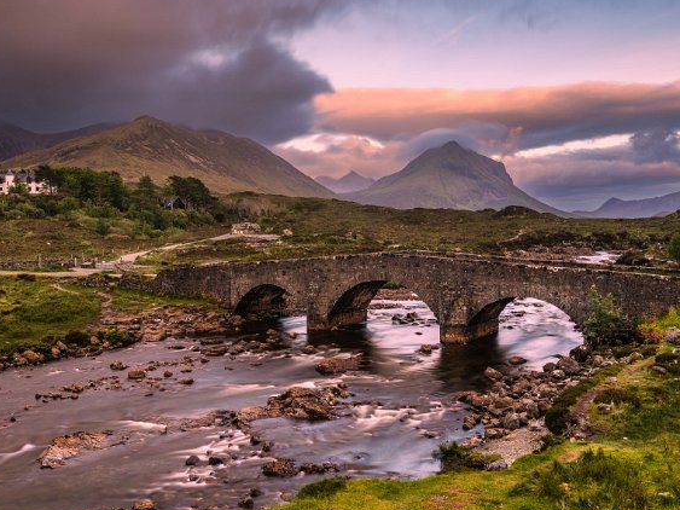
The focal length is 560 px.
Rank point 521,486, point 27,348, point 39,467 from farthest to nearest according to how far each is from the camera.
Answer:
point 27,348 > point 39,467 > point 521,486

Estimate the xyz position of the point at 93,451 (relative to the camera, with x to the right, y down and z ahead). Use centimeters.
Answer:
(-1185, 948, 2759)

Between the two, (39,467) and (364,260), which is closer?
(39,467)

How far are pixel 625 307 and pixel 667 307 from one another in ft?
8.54

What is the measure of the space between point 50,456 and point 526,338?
36.5 meters

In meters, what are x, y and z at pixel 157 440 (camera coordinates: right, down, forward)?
(-9.13, 9.33, 28.58)

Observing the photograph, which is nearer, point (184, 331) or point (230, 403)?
point (230, 403)

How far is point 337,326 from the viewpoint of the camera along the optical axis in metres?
56.0

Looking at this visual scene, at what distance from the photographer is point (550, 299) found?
39509 mm

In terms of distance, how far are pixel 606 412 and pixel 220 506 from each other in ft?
52.5

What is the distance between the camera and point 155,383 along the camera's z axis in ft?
126

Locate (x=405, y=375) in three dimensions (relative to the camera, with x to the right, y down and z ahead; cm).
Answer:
(455, 834, 3845)

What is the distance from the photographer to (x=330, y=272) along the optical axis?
53.4 m

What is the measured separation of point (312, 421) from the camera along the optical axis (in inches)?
1201

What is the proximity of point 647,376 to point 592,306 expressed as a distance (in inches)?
435

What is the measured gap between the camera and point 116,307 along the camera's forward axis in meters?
59.4

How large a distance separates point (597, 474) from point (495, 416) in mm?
10972

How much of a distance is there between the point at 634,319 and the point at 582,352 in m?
3.98

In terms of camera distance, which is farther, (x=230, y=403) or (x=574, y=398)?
(x=230, y=403)

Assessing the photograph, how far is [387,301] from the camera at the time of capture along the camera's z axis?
73.2 meters

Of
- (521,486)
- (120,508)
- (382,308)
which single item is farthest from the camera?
(382,308)

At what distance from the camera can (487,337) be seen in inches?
1895

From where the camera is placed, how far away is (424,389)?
35129 mm
